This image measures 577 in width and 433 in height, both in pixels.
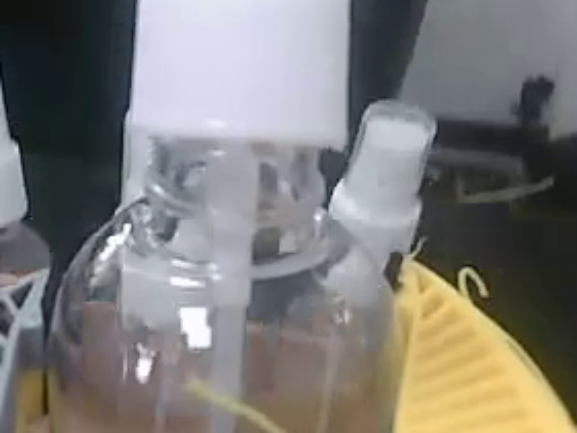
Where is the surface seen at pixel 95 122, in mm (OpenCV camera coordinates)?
(-118, -58, 563)

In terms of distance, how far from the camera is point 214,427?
4.10 inches

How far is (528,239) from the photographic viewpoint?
47.1 centimetres

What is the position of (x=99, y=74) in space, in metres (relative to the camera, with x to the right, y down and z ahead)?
(-0.112, -0.084, 0.542)

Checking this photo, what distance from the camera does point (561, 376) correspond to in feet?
1.29

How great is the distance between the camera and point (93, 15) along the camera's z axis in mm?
518

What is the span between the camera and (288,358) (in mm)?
105

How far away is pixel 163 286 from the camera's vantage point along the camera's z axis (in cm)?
10.4

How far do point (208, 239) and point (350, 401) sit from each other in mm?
25

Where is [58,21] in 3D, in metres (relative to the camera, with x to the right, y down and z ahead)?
(-0.132, -0.112, 0.522)

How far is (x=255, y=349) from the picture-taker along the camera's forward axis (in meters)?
0.10

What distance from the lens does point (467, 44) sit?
1.74 metres

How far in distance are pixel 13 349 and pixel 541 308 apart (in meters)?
0.35

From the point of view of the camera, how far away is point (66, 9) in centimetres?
51.6
